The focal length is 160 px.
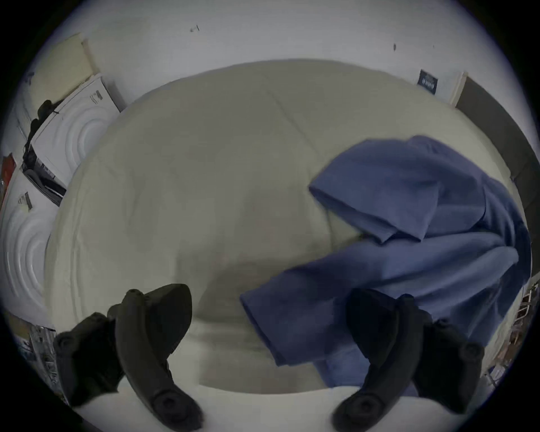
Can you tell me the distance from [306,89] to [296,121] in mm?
139

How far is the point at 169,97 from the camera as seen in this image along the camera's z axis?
339mm

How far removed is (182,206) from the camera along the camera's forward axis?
125 mm

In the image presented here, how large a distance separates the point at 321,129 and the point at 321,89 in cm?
15.9

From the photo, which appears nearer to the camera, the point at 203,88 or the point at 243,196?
the point at 243,196

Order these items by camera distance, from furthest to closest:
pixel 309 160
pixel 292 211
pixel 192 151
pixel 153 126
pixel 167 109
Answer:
pixel 167 109
pixel 153 126
pixel 192 151
pixel 309 160
pixel 292 211

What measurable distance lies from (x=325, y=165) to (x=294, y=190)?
0.130 feet

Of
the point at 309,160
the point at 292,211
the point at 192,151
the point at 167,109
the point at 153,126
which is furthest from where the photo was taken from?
the point at 167,109

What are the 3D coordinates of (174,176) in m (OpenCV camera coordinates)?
(-0.100, -0.042, 0.144)

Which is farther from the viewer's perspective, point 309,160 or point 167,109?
point 167,109

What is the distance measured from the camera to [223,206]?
0.12 meters

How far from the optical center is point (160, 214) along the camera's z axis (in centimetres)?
12.4

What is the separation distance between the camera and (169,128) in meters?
0.20

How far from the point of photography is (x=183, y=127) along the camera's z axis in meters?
0.20

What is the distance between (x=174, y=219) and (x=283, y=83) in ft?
1.05

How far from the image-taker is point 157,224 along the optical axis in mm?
120

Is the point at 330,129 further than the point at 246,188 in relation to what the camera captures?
Yes

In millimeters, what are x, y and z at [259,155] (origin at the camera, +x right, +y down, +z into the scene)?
(-10, -57, 142)

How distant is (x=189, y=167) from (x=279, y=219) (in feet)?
0.36

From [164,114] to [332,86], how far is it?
360mm

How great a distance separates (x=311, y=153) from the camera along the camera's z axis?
0.14m

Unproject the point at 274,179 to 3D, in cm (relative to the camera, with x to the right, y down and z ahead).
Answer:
(0.3, -3.0, 12.6)

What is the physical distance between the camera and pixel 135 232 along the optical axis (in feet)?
0.39
